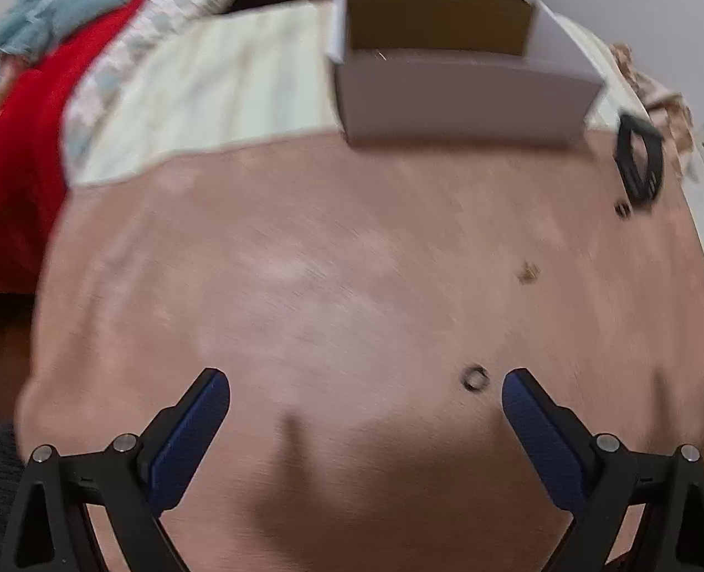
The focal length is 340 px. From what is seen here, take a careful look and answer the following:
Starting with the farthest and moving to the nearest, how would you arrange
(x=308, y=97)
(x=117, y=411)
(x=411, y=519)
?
(x=308, y=97), (x=117, y=411), (x=411, y=519)

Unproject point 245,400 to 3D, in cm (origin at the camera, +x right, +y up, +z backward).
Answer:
(-5.7, -6.1, -16.8)

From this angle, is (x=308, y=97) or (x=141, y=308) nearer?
(x=141, y=308)

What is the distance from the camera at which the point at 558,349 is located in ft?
0.531

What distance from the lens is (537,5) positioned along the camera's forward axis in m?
0.180

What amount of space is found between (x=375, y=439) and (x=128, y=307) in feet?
0.571

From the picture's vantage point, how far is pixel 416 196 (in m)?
0.201

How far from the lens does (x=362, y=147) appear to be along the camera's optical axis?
21.7cm

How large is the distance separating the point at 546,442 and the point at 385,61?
181mm

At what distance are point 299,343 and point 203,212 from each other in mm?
112

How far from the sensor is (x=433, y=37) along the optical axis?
0.230 m

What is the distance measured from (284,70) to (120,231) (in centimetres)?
19.6

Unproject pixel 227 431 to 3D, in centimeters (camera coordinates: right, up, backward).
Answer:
(-6.7, -7.8, -16.2)

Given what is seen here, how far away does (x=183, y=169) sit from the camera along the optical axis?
225 millimetres

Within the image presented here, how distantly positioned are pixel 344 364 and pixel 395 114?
0.149 metres

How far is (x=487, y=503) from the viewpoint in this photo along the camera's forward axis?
13.9 cm

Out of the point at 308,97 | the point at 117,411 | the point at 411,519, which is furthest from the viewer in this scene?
the point at 308,97

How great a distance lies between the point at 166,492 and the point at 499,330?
16.6 centimetres

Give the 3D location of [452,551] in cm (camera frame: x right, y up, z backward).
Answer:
(5.0, -13.9, -13.1)

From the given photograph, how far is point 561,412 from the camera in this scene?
78mm

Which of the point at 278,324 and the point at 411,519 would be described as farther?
the point at 278,324

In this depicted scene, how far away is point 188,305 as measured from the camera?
7.40 inches

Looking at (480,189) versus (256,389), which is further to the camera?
(480,189)
